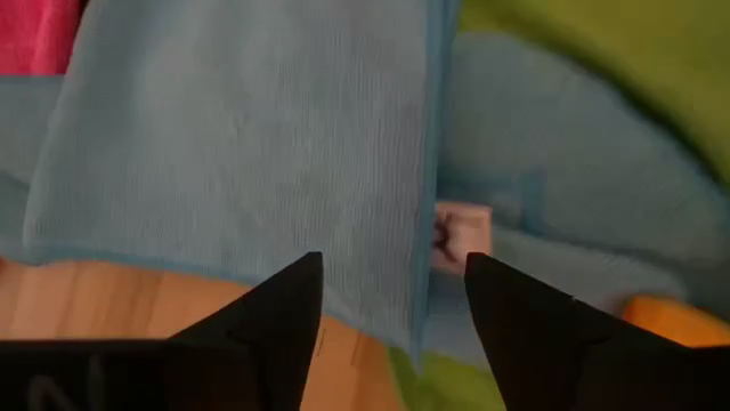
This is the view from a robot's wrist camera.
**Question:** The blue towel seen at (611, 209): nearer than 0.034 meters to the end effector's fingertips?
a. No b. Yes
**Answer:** a

